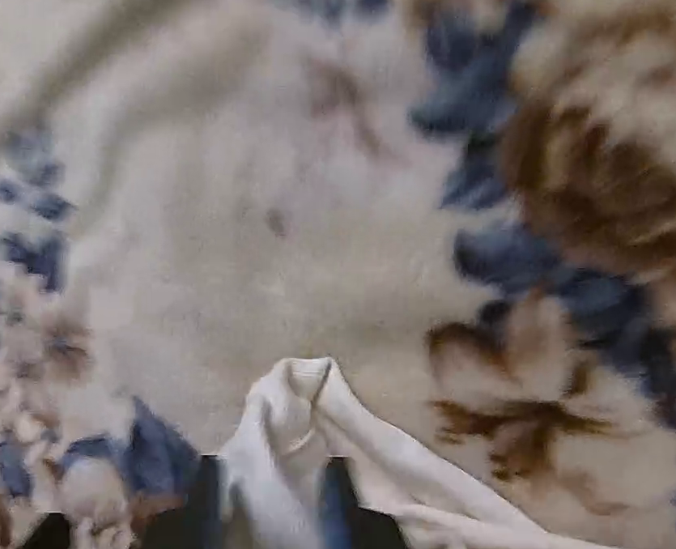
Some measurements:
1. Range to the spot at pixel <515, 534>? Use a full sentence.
Relative to the camera, the spot at pixel <515, 534> sits at a depth of 5.1 in.
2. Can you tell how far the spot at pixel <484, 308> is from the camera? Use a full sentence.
The estimated depth of the spot at pixel <484, 308> from the camera is 5.6 in.
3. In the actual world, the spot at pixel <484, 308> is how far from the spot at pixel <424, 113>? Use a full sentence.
As the crow flies, the spot at pixel <484, 308> to the spot at pixel <424, 113> is 2.4 in.
